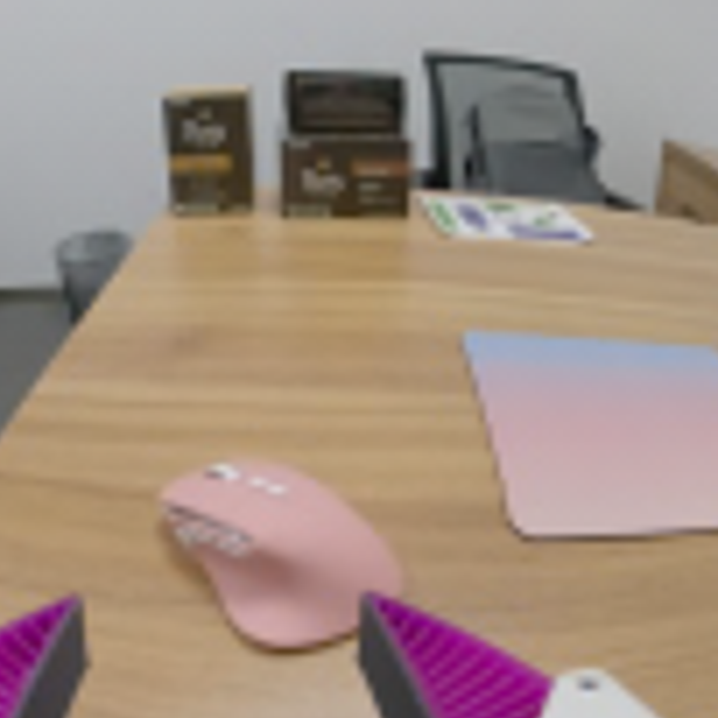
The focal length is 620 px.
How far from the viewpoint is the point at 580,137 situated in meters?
1.380

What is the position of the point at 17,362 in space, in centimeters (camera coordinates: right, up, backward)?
(-101.2, -0.9, -164.4)

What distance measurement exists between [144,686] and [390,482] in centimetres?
17.2

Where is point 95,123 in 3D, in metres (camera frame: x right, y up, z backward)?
(-0.795, 0.756, -1.711)

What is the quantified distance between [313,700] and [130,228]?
1.916 m

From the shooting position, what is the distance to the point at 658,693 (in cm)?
22.4

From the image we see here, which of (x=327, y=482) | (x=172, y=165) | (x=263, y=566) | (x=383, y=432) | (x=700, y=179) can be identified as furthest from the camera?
(x=700, y=179)

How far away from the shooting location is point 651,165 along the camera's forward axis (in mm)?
1860

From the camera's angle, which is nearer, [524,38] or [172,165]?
[172,165]

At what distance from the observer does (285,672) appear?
0.759 feet

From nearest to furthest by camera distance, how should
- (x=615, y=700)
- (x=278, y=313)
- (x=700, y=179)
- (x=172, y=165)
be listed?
(x=615, y=700) → (x=278, y=313) → (x=172, y=165) → (x=700, y=179)

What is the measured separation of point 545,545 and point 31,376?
165.5 centimetres

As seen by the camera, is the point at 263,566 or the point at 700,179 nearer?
the point at 263,566

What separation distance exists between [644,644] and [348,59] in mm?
1764

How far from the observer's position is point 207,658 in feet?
0.763

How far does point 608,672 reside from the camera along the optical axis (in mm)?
237

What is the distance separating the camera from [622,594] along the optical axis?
0.275m

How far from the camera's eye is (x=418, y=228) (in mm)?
682

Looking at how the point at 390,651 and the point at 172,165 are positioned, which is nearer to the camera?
the point at 390,651

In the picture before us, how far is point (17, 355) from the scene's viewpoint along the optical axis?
1.680 metres

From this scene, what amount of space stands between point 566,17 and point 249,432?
182.9 centimetres

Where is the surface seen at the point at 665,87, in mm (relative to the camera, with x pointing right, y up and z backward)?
(1093, 877, -1725)

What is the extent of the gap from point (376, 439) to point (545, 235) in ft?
1.446
